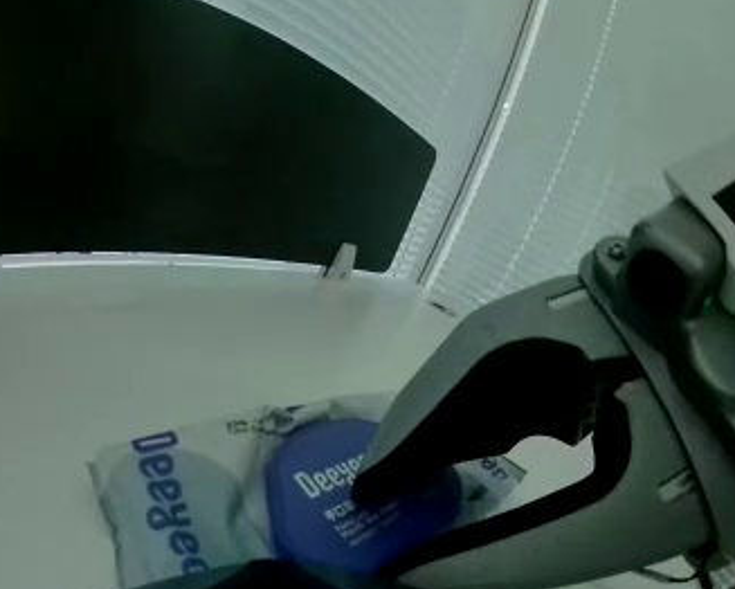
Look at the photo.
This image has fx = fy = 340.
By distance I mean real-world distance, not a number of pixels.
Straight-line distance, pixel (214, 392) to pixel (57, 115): 245mm.
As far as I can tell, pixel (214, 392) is 172mm from the camera.
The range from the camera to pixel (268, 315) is 302mm.
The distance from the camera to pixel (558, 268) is 710mm.
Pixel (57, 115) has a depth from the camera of 190mm.
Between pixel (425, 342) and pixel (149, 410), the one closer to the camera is pixel (149, 410).
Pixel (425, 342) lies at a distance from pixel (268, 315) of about 205mm.
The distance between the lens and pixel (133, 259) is 292mm.
